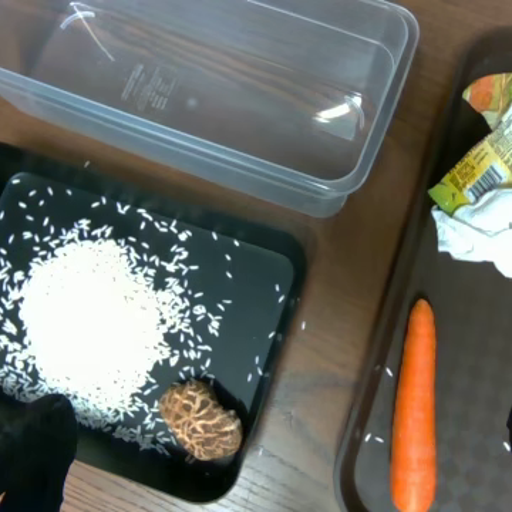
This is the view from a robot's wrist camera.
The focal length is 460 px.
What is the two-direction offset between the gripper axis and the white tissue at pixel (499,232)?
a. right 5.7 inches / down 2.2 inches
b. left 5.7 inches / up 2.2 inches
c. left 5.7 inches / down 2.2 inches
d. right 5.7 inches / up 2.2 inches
a

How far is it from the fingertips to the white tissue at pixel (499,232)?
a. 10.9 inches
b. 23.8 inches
a

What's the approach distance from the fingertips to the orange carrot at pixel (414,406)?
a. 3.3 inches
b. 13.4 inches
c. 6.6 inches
c

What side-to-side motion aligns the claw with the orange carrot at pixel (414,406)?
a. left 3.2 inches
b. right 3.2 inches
b

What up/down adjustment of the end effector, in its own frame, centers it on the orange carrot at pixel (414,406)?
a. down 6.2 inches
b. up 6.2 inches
a

